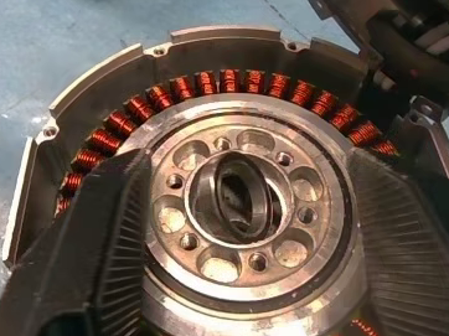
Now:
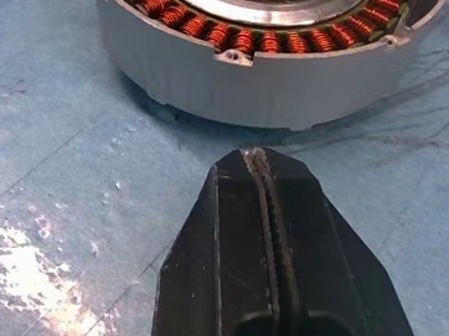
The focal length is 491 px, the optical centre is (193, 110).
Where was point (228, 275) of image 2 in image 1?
on the gripper
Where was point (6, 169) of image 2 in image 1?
out of view
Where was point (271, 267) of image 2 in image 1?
on the gripper
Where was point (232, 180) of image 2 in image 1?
on the gripper
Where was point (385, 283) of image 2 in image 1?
on the gripper
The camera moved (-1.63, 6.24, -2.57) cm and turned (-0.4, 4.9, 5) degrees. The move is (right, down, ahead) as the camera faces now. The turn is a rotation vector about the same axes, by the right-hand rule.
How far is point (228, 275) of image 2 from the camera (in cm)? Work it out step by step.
In image 1: it moves with the camera, so can't triangulate
Depth by eye ≈ 6.3 cm
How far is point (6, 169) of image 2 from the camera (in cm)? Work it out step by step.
In image 1: out of view, so can't triangulate
Depth by eye ≈ 12.0 cm
